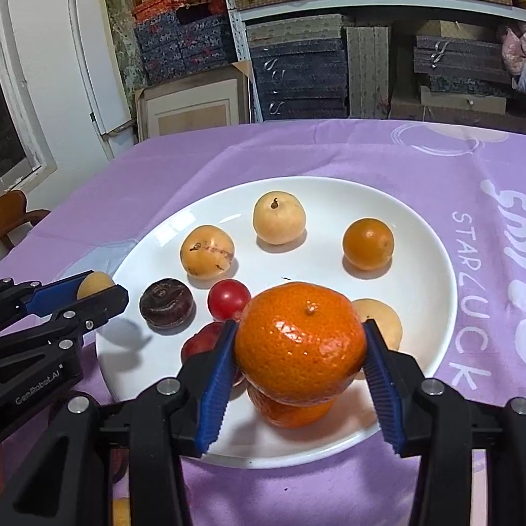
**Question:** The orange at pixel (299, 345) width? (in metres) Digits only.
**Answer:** 0.05

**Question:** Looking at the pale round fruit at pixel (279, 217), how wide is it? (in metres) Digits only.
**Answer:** 0.04

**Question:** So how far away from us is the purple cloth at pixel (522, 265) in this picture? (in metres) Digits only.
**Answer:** 0.22

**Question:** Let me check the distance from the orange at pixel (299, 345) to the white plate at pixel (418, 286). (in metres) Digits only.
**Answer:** 0.13

